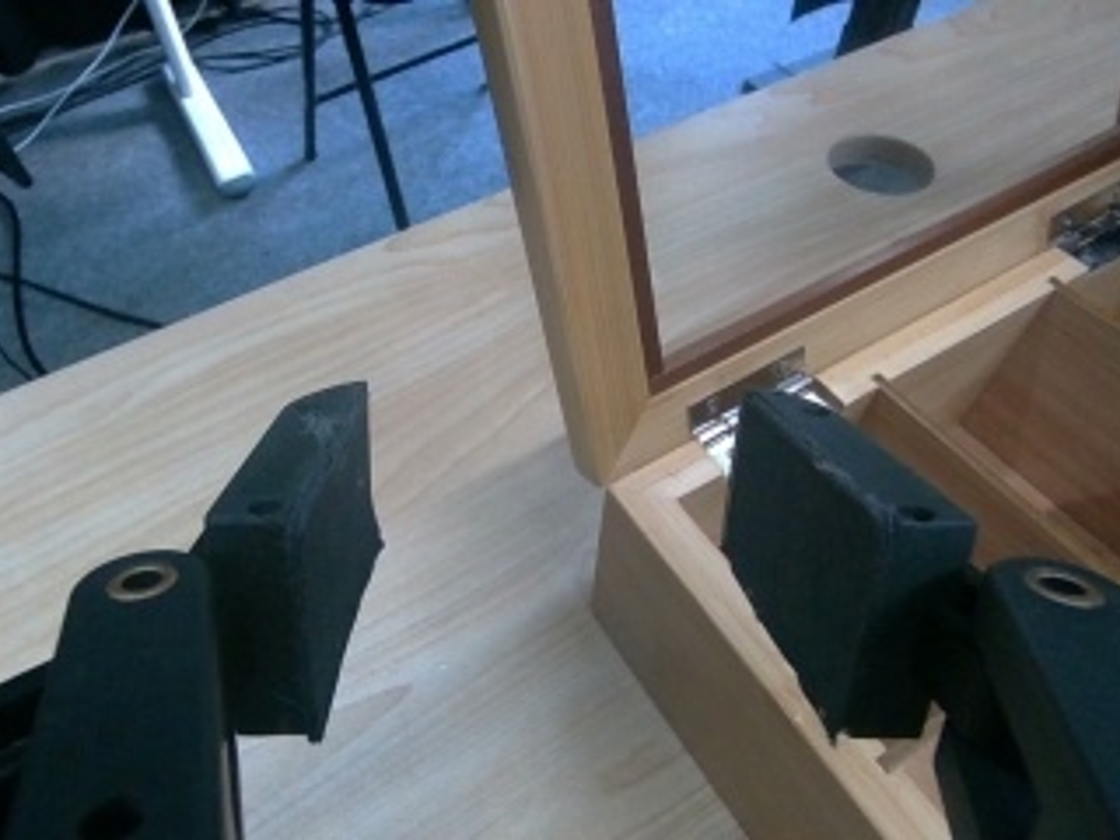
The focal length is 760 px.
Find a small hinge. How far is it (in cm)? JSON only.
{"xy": [1097, 229], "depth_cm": 22.9}
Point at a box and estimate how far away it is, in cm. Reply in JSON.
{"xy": [911, 236], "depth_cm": 20.8}
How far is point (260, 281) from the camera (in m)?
1.252
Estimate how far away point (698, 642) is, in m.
0.176
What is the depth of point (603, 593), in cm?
22.2
